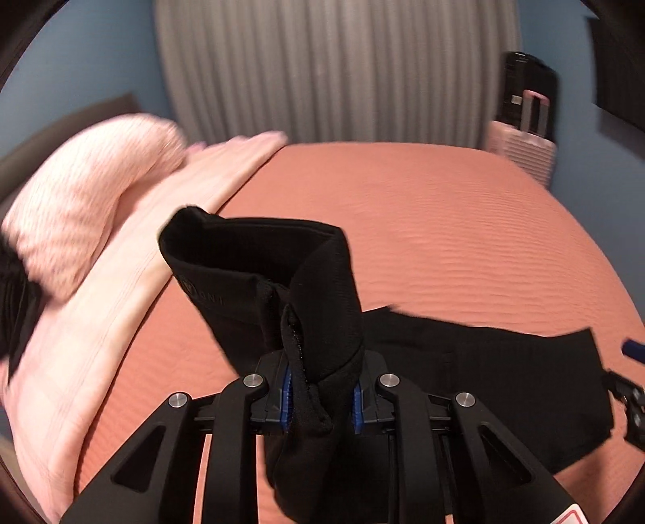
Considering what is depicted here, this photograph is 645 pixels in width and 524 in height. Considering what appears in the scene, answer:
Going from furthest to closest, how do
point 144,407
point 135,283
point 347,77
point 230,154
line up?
point 347,77, point 230,154, point 135,283, point 144,407

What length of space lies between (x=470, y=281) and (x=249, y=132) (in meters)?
1.697

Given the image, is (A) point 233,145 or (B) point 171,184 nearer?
(B) point 171,184

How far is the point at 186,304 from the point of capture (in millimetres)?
383

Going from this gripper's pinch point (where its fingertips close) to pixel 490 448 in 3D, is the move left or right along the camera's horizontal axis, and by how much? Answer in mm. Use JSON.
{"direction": "right", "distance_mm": 48}

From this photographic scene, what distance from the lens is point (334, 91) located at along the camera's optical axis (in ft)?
3.992

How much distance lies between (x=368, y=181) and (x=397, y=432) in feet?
2.298

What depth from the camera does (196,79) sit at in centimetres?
122.1

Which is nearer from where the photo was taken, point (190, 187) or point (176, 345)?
point (176, 345)

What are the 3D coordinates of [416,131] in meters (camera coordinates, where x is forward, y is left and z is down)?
(1.355, -0.592, -0.899)

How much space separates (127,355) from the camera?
0.998 ft

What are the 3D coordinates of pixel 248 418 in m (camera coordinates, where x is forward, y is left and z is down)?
(0.062, 0.022, 0.043)

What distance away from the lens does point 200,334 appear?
0.337 meters

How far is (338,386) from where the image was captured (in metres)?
0.077

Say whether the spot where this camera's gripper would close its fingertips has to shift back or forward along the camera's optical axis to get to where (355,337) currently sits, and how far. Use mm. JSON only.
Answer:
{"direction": "back", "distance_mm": 50}

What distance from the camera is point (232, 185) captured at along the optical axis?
27.22 inches

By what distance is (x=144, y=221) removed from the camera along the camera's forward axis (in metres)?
0.549

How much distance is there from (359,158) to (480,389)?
0.844 metres

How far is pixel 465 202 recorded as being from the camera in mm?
572

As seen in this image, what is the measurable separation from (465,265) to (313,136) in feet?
4.711

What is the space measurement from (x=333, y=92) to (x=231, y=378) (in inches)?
60.36

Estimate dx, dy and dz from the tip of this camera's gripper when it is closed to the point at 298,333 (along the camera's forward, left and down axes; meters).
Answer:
(-0.042, 0.009, -0.012)

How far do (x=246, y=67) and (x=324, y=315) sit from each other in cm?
180.4

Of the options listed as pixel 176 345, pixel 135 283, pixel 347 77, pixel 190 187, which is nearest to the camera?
pixel 176 345

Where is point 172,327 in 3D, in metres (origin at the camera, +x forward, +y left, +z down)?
(0.349, 0.248, 0.091)

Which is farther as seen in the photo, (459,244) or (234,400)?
(459,244)

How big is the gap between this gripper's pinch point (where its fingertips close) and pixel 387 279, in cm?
28.1
